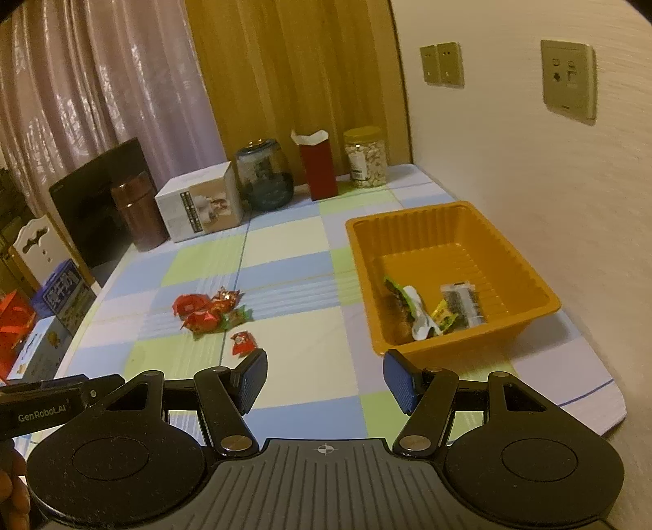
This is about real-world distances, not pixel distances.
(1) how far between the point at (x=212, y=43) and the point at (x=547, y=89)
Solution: about 737mm
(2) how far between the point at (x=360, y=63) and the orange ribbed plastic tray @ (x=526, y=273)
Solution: about 659mm
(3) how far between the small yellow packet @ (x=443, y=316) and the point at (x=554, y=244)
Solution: about 195mm
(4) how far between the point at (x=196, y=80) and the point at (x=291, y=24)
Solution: about 972mm
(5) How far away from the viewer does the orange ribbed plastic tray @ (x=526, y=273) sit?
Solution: about 312mm
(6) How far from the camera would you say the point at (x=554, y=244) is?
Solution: about 326mm
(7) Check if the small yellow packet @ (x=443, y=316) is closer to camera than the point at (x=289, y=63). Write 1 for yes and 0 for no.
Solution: 1
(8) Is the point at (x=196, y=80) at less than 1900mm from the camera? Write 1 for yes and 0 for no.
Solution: 1
